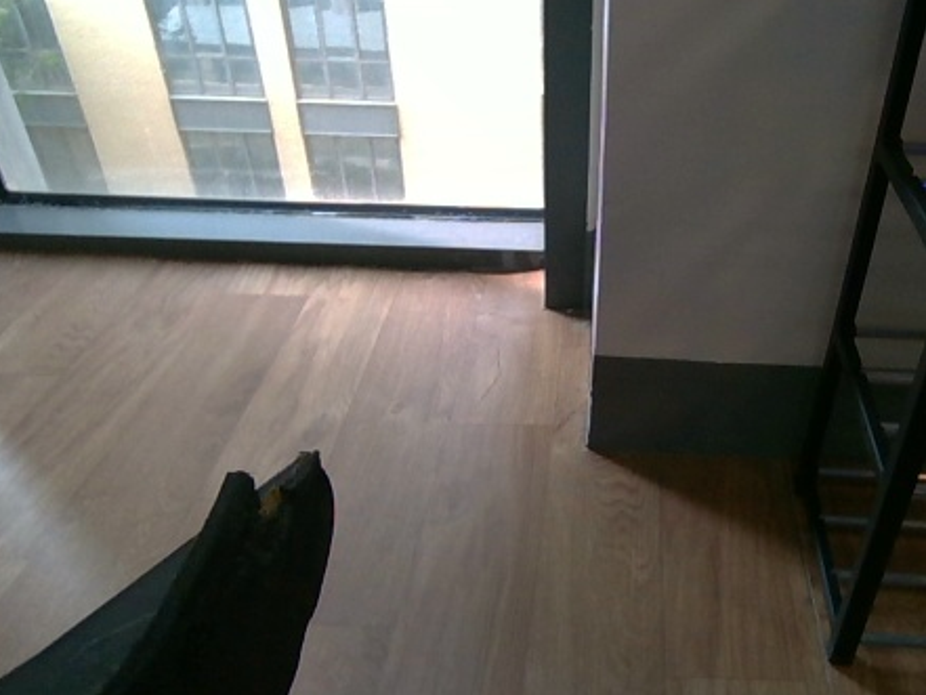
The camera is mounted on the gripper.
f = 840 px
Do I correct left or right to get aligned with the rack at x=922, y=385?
Right
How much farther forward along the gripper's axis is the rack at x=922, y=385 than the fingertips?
0.320 m
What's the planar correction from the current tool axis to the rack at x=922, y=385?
Right by 0.187 m, down by 0.213 m
